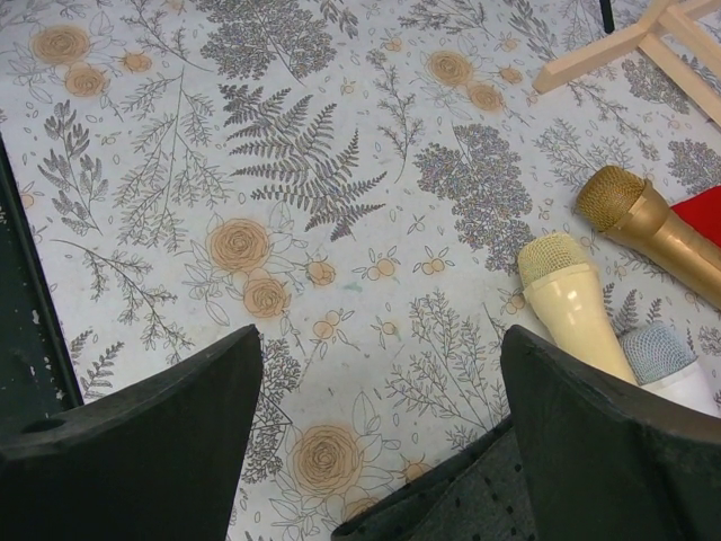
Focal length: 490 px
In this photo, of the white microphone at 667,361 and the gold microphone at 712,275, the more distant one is the gold microphone.
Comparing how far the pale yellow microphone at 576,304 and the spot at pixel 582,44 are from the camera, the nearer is the pale yellow microphone at 576,304.
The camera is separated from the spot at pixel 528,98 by 0.411 m.
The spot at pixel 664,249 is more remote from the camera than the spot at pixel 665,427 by 0.262 m.
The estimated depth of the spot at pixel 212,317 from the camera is 0.305 m.
